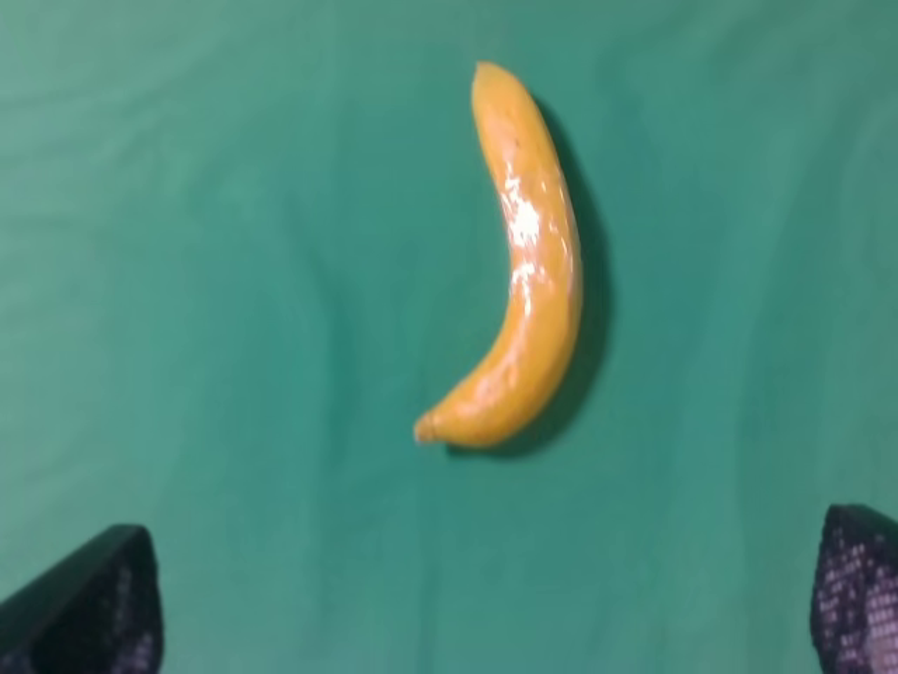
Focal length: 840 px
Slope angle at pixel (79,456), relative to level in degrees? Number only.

0

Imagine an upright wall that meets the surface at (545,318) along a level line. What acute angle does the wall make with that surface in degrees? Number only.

86

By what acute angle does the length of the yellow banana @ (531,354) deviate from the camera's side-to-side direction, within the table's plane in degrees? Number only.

80

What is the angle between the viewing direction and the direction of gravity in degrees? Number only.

16

